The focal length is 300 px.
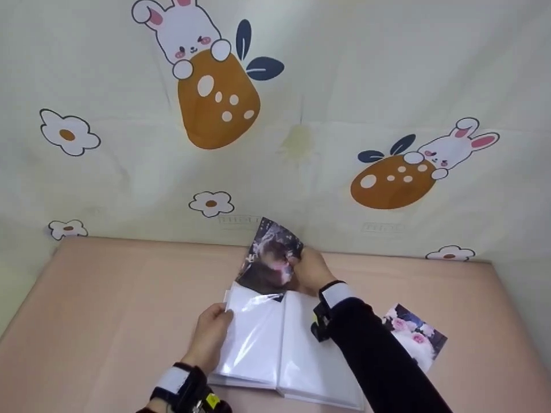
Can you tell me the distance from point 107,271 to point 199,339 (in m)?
0.314

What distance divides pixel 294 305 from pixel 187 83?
16.50 inches

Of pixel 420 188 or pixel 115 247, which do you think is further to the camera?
pixel 115 247

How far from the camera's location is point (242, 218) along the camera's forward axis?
623 millimetres

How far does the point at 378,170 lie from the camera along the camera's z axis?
0.503m

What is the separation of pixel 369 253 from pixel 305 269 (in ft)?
0.701

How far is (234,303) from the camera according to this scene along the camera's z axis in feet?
1.810

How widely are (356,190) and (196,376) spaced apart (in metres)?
0.384

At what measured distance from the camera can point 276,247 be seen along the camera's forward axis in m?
0.616

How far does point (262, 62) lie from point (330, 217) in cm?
34.9

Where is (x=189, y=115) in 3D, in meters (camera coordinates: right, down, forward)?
(-0.120, -0.127, 0.408)

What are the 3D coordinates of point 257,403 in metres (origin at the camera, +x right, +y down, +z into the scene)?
(-0.031, 0.325, 0.496)

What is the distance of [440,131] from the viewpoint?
0.433m

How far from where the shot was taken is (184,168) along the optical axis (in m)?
0.500

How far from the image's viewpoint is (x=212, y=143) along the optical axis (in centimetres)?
41.2

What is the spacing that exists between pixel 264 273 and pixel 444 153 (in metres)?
0.371

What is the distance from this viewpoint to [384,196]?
21.44 inches

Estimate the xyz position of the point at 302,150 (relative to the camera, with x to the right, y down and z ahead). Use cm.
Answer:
(4.1, -8.8, 47.3)

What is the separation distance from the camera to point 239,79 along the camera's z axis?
0.346 metres
